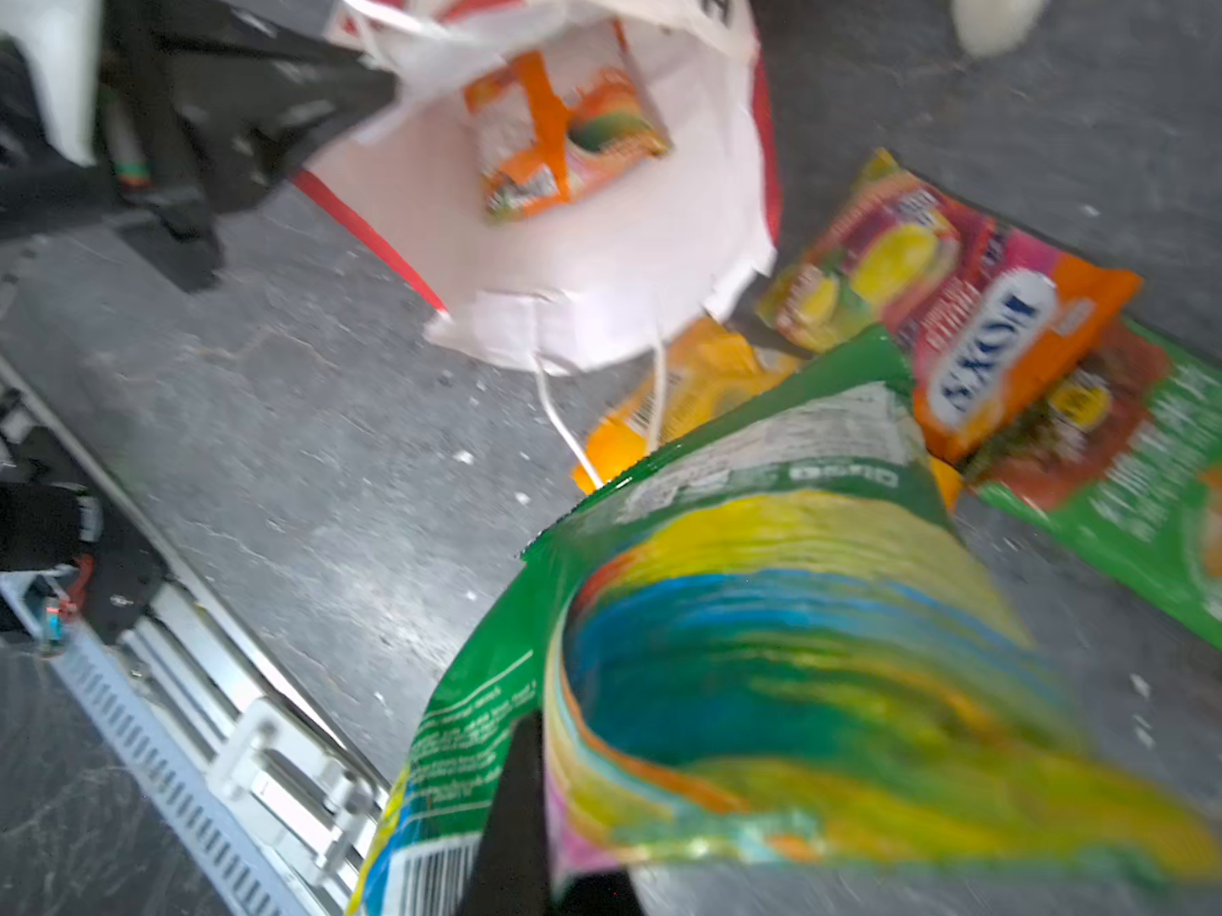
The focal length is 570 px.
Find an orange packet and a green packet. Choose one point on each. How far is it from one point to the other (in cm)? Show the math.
Orange packet: at (568, 130), depth ≈ 38.3 cm
Green packet: at (1165, 465), depth ≈ 29.2 cm
Gap across the image ≈ 36.9 cm
Depth gap = 38.3 - 29.2 = 9.1 cm
Total distance = √(gap across the image² + depth gap²) = √(36.9² + 9.1²) = 38.0 cm
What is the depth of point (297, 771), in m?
0.378
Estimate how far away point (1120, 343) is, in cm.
31.1
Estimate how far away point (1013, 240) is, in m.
0.332
